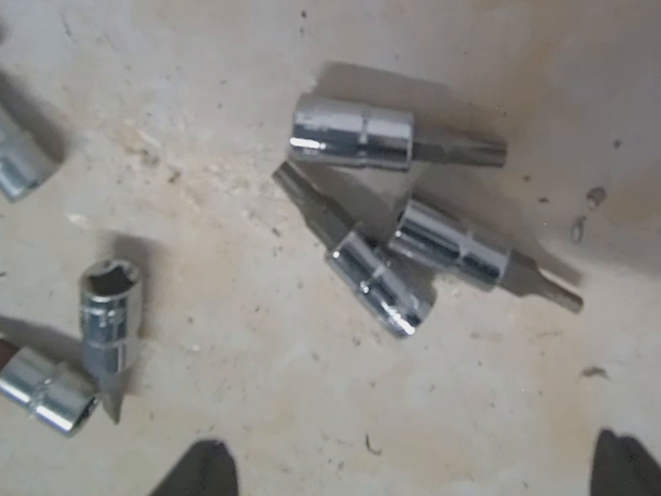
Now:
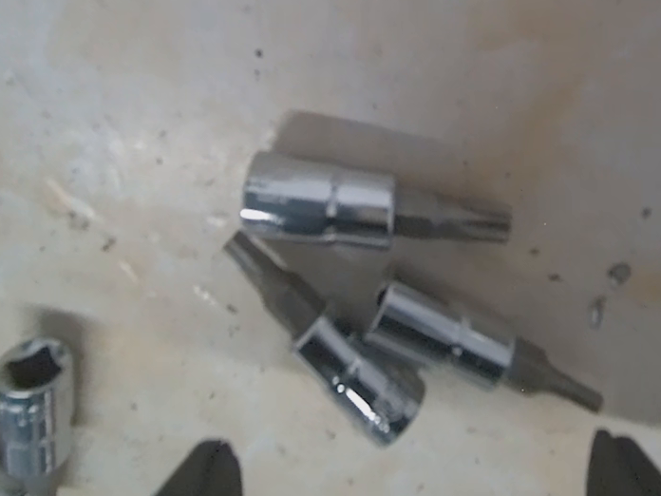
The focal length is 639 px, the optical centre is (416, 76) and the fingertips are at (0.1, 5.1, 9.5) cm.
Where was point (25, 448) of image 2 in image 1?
[103, 347]
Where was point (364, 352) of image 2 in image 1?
[386, 261]
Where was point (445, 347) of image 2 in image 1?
[453, 252]
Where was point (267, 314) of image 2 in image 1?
[307, 230]
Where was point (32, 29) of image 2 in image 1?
out of view
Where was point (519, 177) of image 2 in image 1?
[513, 115]
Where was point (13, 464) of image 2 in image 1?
[92, 362]
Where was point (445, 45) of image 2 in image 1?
[454, 5]
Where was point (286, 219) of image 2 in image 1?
[326, 144]
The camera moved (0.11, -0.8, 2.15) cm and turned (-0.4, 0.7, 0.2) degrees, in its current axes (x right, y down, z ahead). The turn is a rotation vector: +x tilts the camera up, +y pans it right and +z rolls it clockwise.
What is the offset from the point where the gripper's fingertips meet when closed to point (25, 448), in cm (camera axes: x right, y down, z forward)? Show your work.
In image 1: (103, 347)
Lens distortion: small
With the camera's turn undone = (103, 347) rotated by (0.4, -0.7, -0.2) degrees = (95, 344)
Parallax in y = 344 − 448 = -104 px
Pixels from centre = 344 − 76 = 268 px
Depth = (focal length × move down − pixels from centre × move ahead) / parallax = (639 × (-0.8) − 268 × 2.15) / (-104) = (-511.2 − 576.2) / (-104) = -1087.4 / (-104) = 10.5 cm
Right of the camera ≈ -6.4 cm
Down from the camera ≈ 5.7 cm
Offset = (right, down, depth) − fingertips = (-6.4, 5.7, 10.5) − (0.1, 5.1, 9.5) = (-6.5, 0.6, 1.0) cm
Is that point where the fingertips would close? no
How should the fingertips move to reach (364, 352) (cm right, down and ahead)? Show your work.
In image 1: (386, 261)
Lens distortion: small
With the camera's turn undone = (386, 261) rotated by (0.4, -0.7, -0.2) degrees = (379, 256)
Parallax in y = 256 − 352 = -96 px
Pixels from centre = 256 − 76 = 180 px
Depth = (focal length × move down − pixels from centre × move ahead) / parallax = (639 × (-0.8) − 180 × 2.15) / (-96) = (-511.2 − 387) / (-96) = -898.2 / (-96) = 9.4 cm
Right of the camera ≈ -0.8 cm
Down from the camera ≈ 3.8 cm
Offset = (right, down, depth) − fingertips = (-0.8, 3.8, 9.4) − (0.1, 5.1, 9.5) = (-0.9, -1.3, -0.1) cm
Is that point where the fingertips would close? maybe
